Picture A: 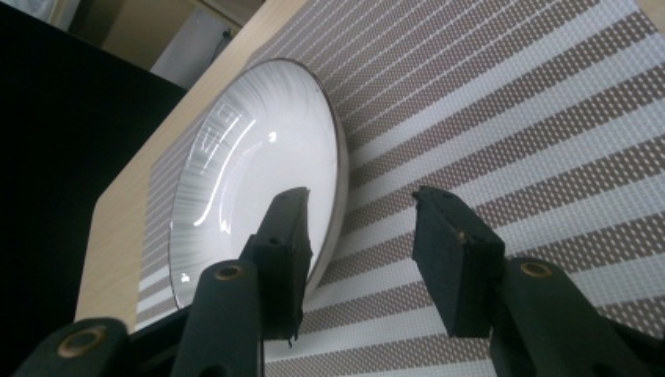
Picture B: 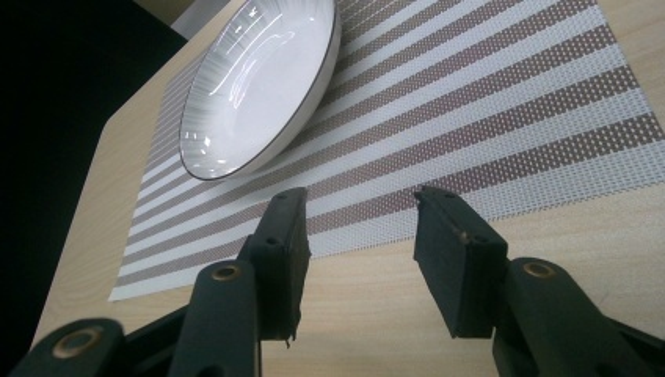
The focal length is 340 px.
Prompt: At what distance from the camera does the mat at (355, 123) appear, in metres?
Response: 0.215 metres.

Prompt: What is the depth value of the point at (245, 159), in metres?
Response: 0.275 metres.

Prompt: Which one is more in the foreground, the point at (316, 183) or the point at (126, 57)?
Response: The point at (316, 183).

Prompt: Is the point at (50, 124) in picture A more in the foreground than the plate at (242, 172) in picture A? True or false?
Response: False.

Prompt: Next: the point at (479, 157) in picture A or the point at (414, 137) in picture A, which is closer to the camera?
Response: The point at (479, 157) in picture A.

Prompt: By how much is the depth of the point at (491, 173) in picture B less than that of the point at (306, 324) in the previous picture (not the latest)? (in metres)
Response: 0.043 metres.

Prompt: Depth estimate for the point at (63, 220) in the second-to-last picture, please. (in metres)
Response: 1.218 metres.

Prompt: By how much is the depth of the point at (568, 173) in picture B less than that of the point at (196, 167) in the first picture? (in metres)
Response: 0.148 metres.

